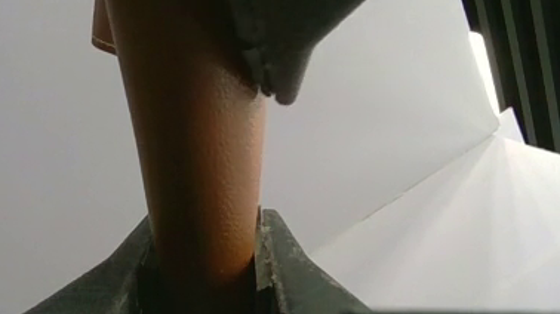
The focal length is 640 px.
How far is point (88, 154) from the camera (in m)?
0.715
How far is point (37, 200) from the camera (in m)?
0.707
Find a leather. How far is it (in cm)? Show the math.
Pixel: (194, 98)
Opposite edges: (126, 95), (248, 74)
Size in pixels = √((248 - 126)² + (95 - 74)²) = 124 px
Real size ≈ 1.8 cm
Depth = focal length × real size / size in pixels = 640 × 1.8 / 124 = 9.3 cm
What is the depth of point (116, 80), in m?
0.702
